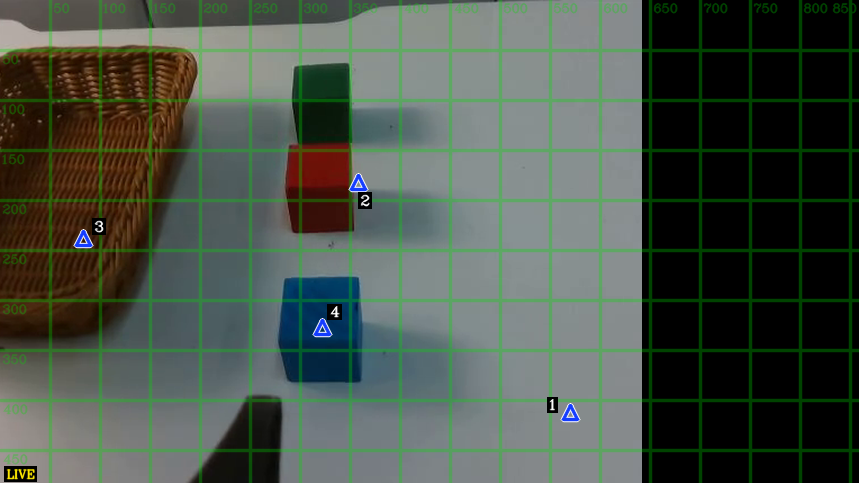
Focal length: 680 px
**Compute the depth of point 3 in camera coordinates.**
54.7 cm

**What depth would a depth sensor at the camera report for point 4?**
41.7 cm

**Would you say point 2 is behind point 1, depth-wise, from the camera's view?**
yes

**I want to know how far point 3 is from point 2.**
22.8 cm

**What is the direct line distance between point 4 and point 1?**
16.1 cm

